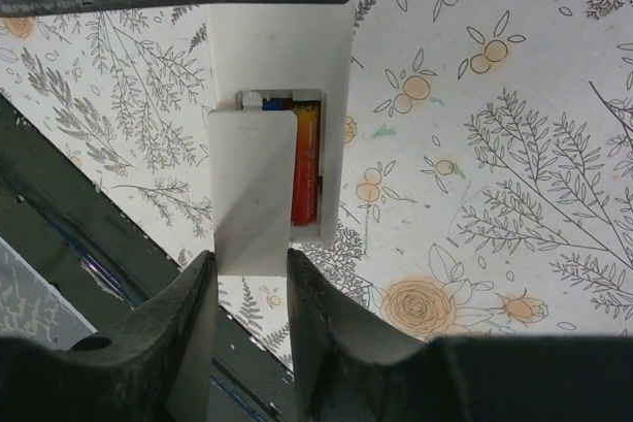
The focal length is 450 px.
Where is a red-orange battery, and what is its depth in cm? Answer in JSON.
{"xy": [306, 109], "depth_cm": 11.7}
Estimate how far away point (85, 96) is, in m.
0.298
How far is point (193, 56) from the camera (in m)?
0.257
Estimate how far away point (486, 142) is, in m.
0.215
